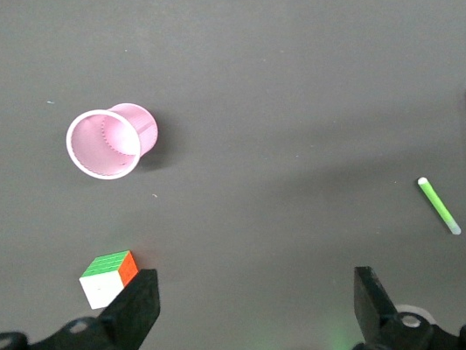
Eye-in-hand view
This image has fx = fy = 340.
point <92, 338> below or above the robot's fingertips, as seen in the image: below
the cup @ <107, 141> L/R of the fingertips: left
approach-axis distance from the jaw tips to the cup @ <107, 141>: 0.35 m
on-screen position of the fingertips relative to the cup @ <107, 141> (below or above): below
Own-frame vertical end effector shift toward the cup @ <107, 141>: up
